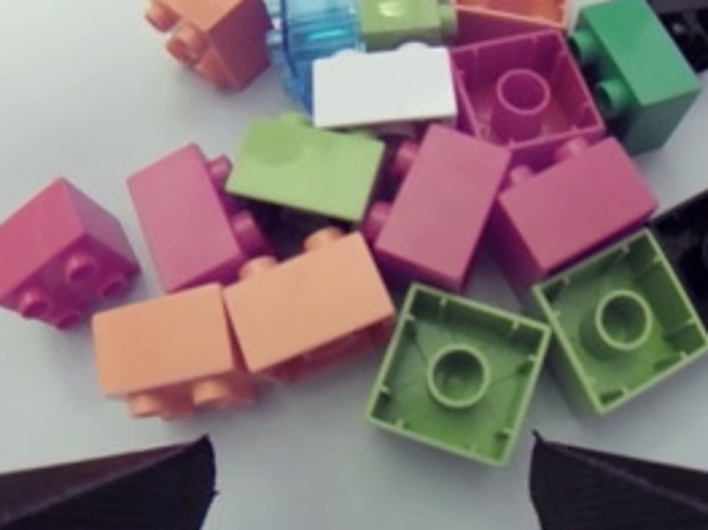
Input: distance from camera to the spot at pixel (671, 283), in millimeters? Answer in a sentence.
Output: Relative to the camera, the spot at pixel (671, 283) sits at a depth of 121 mm.
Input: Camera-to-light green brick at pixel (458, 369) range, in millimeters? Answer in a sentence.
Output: The estimated depth of the light green brick at pixel (458, 369) from the camera is 128 mm.
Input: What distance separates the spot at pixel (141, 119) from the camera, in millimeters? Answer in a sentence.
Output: In camera coordinates, the spot at pixel (141, 119) has a depth of 178 mm.
